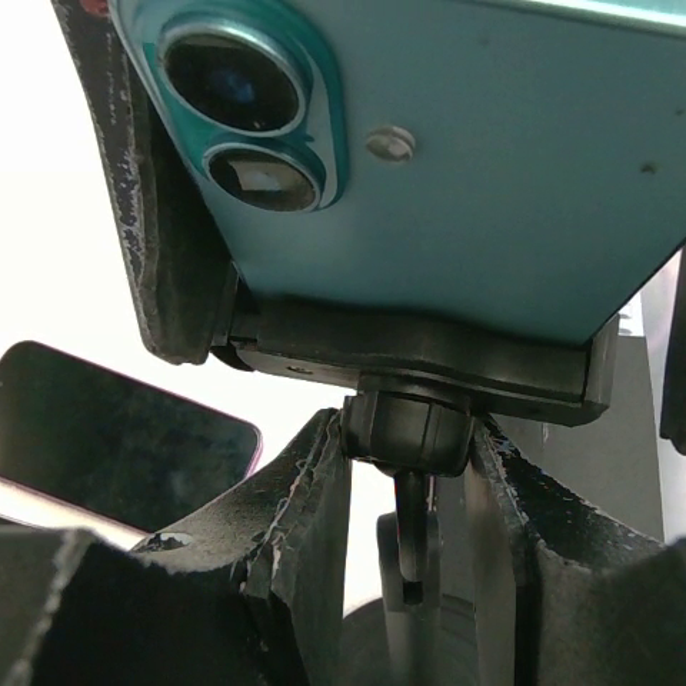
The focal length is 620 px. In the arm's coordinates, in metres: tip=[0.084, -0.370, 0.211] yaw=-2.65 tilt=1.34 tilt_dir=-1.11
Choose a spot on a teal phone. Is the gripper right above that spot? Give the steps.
Teal phone: at (460, 156)
Where the gripper would land: (411, 426)
Error right in the picture ≈ -0.005 m (measured parallel to the ground, though from here the point appears right of the landing spot)
Error up in the picture ≈ 0.003 m
Picture right, in the arm's axes = (cos(yaw), sin(yaw)) = (cos(-2.65), sin(-2.65)) = (-0.882, -0.472)
Picture up, in the arm's axes = (-sin(yaw), cos(yaw)) = (0.472, -0.882)
Move = error right × picture right + error up × picture up = -0.005 × (-0.882, -0.472) + 0.003 × (0.472, -0.882) = (0.006, 0.000) m
New position = tip + move = (0.084, -0.370) + (0.006, 0.000) = (0.090, -0.370) m
Distance to move = √(0.006² + 0.000²) = 0.006 m
Lined up (within 0.02 m)? 0.006 < 0.02, so yes
